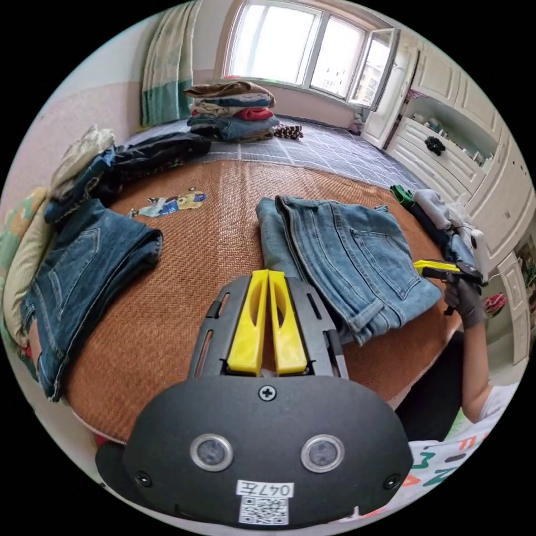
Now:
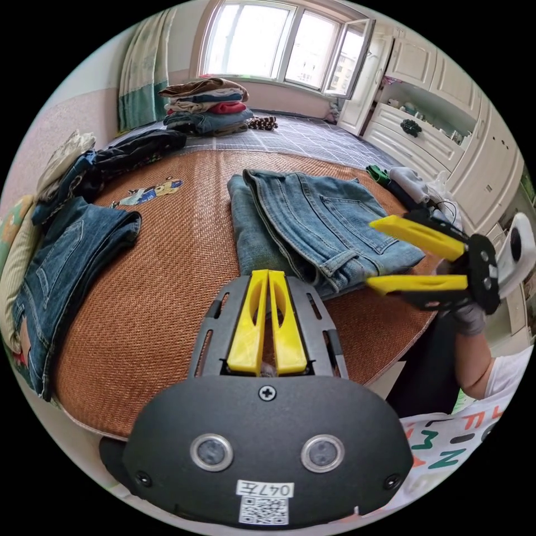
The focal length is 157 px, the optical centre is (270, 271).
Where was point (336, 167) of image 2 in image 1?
[362, 186]
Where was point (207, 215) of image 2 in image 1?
[232, 240]
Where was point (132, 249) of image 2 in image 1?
[152, 271]
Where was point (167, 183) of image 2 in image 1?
[190, 195]
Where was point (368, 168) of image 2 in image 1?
[393, 188]
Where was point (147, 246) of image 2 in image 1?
[168, 270]
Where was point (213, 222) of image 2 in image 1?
[238, 249]
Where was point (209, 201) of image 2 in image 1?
[234, 223]
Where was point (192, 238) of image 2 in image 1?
[217, 266]
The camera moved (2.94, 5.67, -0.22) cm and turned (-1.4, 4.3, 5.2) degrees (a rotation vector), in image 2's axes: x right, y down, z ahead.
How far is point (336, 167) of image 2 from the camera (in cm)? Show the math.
In image 1: (362, 186)
Lens distortion: too large to triangulate
Depth ≈ 68.7 cm
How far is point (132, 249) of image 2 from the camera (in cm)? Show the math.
In image 1: (152, 271)
Lens distortion: too large to triangulate
Depth ≈ 22.8 cm
